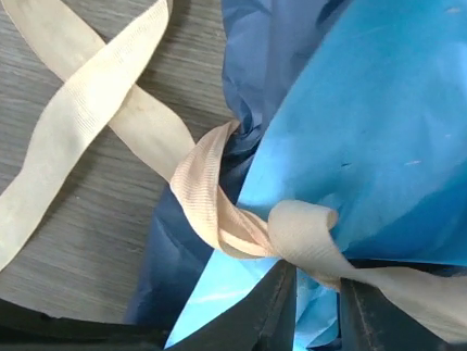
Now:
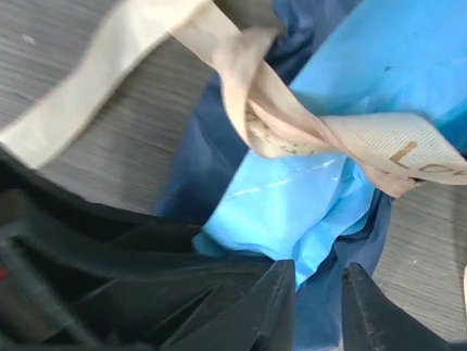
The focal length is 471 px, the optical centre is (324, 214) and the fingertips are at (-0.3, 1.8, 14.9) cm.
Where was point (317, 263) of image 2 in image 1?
out of view
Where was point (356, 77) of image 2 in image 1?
[311, 174]
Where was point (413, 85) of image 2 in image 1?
[371, 184]
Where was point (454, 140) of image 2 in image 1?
[426, 244]
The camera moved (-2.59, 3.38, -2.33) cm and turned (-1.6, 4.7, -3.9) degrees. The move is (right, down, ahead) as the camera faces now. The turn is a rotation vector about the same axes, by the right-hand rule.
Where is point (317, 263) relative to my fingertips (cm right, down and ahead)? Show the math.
Match in image 1: out of view, so can't triangulate
Estimated depth ≈ 19.3 cm
Right of the camera = (x - centre x) · depth / focal length = (317 - 324) · 19.3 / 471 = -0.3 cm
Down from the camera = (y - centre y) · depth / focal length = (263 - 214) · 19.3 / 471 = 2.0 cm
From the fingertips = (right, down, depth) - fingertips = (-0.3, 2.0, 19.3) - (-0.3, 1.8, 14.9) = (0.0, 0.2, 4.4) cm
Between the fingers? no
